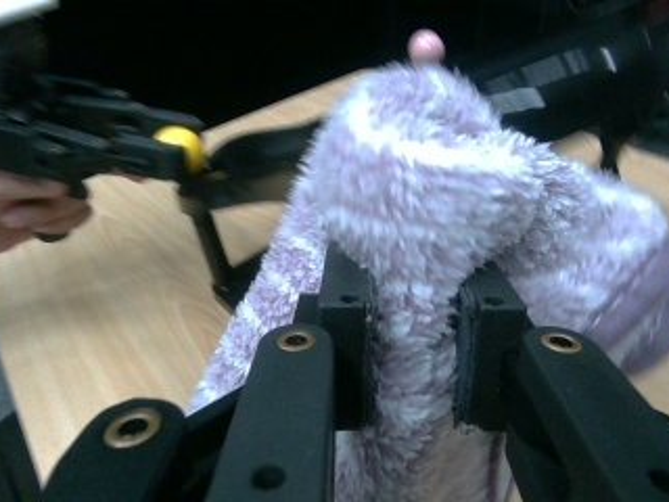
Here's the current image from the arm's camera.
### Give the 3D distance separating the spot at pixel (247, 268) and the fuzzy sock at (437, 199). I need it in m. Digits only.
0.300

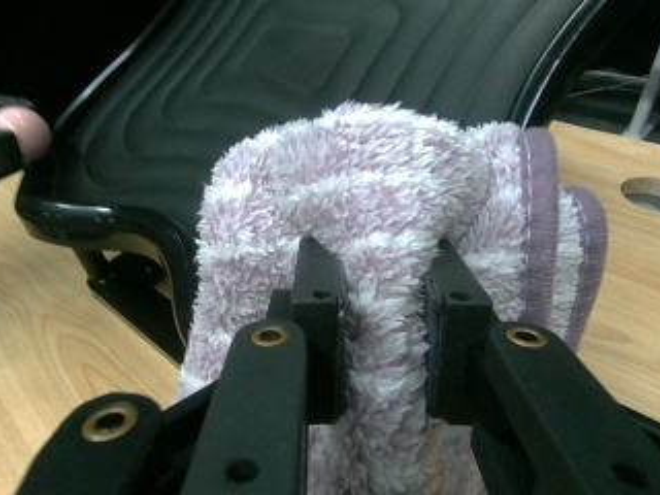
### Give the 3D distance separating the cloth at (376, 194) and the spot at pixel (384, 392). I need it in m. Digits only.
0.041

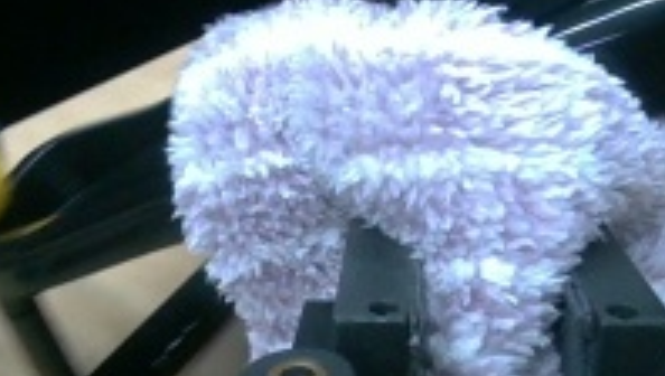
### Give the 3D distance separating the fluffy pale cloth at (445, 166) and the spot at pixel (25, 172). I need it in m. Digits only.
0.230

